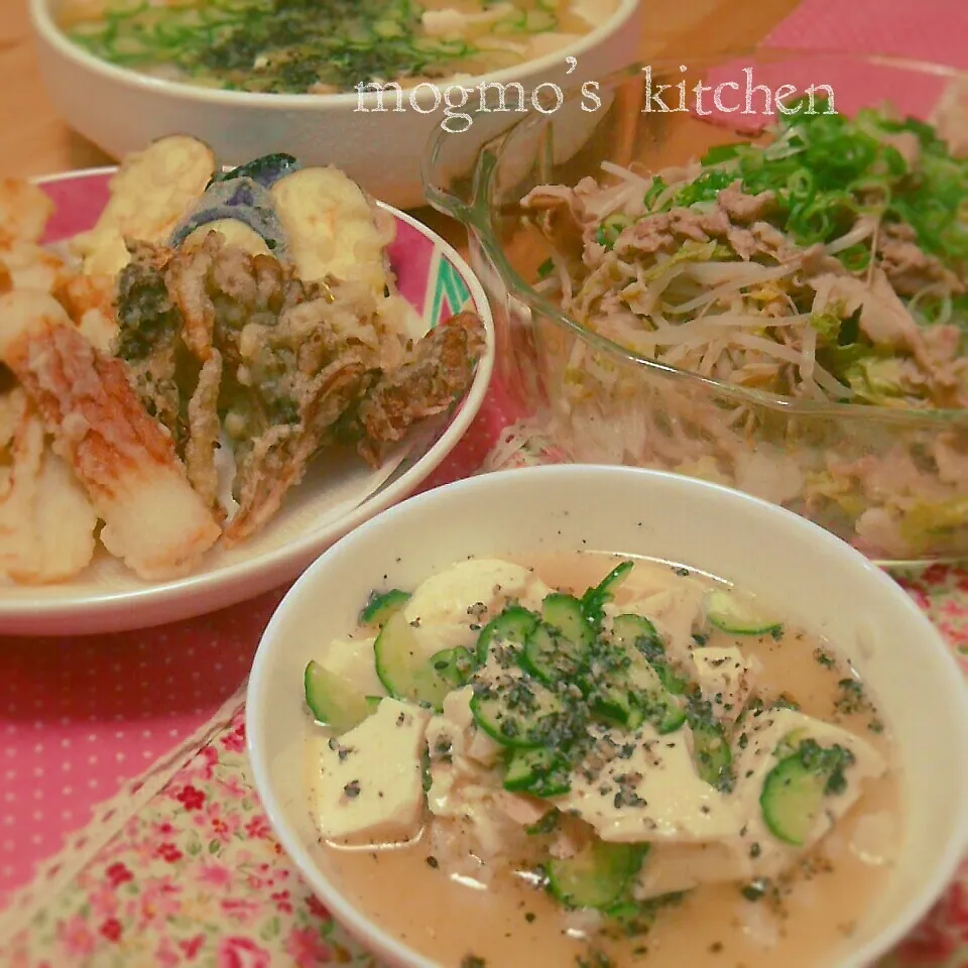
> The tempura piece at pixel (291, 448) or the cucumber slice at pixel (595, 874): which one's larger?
the tempura piece
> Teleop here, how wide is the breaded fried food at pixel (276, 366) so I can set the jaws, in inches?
4.1 inches
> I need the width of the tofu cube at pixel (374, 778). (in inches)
1.0 inches
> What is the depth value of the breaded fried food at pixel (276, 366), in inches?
19.0 inches
